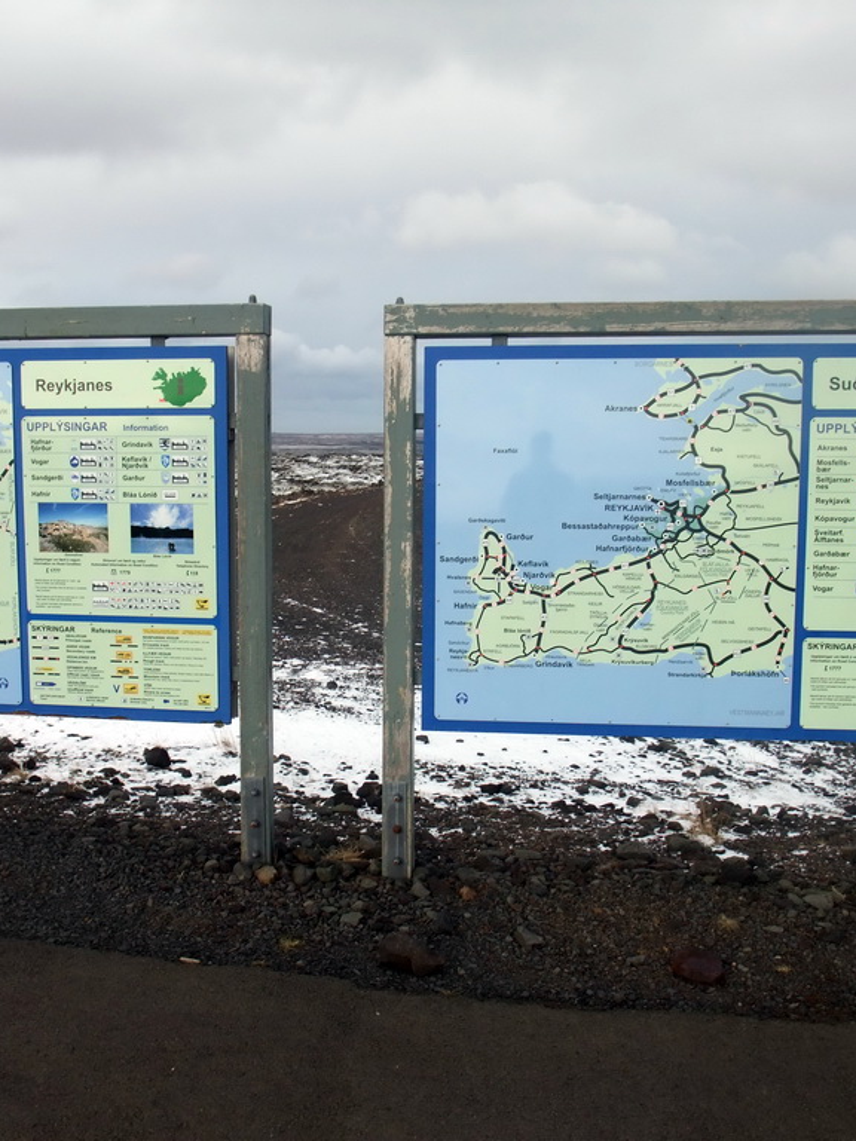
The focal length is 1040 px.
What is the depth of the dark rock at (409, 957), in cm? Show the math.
Endpoints: (377, 945), (442, 967)
Physical size ≈ 26.8 cm
Size in pixels = √((442 − 377)² + (967 − 945)²) = 69 px
Distance from the camera = focal length × physical size / size in pixels = 1040 × 26.8 / 69 = 403.9 cm
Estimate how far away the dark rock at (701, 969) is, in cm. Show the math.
Endpoints: (670, 967), (726, 967)
Physical size ≈ 21.5 cm
Size in pixels = 726 − 670 = 56 px
Distance from the camera = focal length × physical size / size in pixels = 1040 × 21.5 / 56 = 399.3 cm
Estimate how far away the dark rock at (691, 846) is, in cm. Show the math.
Endpoints: (665, 838), (711, 853)
Physical size ≈ 25.3 cm
Size in pixels = √((711 − 665)² + (853 − 838)²) = 48 px
Distance from the camera = focal length × physical size / size in pixels = 1040 × 25.3 / 48 = 548.2 cm
